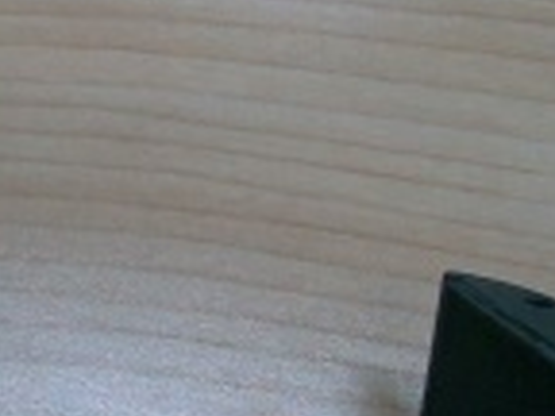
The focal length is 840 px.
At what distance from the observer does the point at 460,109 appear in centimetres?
14.8

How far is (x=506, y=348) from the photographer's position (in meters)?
0.085

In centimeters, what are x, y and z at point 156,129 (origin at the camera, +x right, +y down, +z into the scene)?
(-1.9, -1.3, 13.3)

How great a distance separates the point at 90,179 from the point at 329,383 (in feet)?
0.150

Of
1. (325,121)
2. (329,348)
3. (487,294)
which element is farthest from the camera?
(325,121)

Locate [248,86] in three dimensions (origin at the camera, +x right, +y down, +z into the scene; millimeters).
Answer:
(-5, -20, 142)

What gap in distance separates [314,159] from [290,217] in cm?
1.2

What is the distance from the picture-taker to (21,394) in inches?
4.12

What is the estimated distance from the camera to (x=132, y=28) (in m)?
0.144

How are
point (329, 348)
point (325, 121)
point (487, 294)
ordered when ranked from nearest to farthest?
point (487, 294)
point (329, 348)
point (325, 121)

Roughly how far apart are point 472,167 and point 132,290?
57 millimetres

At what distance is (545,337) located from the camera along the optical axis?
0.272ft

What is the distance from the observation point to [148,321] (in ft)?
0.376

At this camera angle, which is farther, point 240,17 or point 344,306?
point 240,17

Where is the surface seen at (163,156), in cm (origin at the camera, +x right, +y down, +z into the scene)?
(-1.8, -0.8, 13.1)

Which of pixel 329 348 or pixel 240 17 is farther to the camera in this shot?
pixel 240 17

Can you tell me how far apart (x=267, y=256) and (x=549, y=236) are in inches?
1.66

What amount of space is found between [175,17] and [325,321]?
0.198ft

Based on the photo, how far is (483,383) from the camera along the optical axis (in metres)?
0.088

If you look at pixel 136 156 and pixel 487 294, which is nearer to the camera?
pixel 487 294

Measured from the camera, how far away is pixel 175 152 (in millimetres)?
132

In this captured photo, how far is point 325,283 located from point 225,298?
0.015 meters

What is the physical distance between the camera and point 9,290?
113mm
